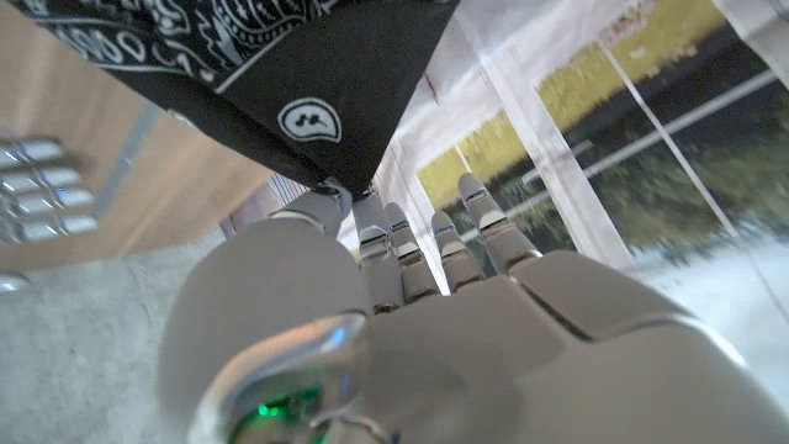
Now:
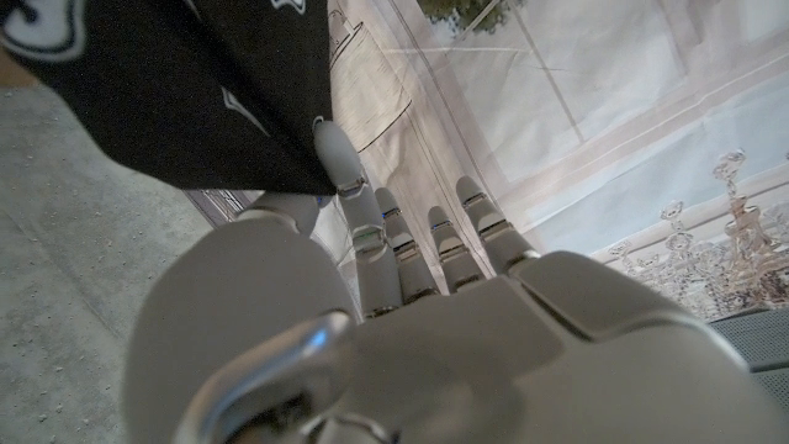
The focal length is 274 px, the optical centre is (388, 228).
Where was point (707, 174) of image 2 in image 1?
out of view
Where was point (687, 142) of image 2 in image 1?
out of view
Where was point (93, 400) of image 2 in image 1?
out of view
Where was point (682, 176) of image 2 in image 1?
out of view
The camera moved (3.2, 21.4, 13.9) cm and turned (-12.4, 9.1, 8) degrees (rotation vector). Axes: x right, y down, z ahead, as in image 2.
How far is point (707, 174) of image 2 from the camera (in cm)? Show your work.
Match in image 1: out of view, so can't triangulate
Depth ≈ 27.3 cm
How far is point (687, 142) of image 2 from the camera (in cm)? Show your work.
Match in image 1: out of view, so can't triangulate
Depth ≈ 25.9 cm
